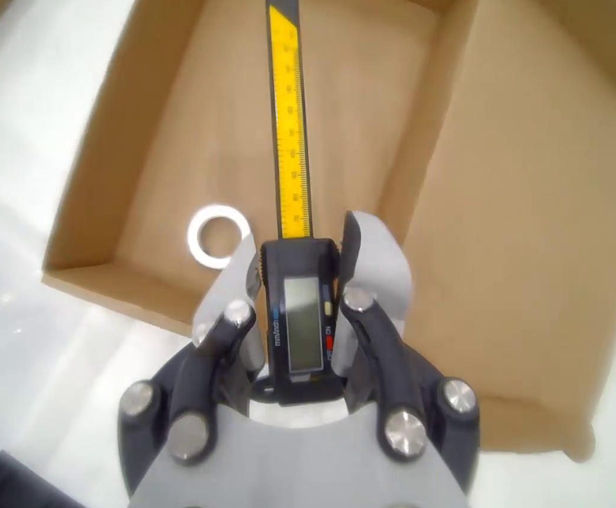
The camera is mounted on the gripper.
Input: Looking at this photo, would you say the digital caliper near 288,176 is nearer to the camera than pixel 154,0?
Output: Yes
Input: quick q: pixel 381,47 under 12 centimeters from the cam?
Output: No
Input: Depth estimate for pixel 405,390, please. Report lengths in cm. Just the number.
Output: 6.7
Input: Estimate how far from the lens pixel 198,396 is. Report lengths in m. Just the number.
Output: 0.066
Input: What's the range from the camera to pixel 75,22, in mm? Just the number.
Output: 227
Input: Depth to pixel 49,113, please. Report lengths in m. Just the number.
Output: 0.229
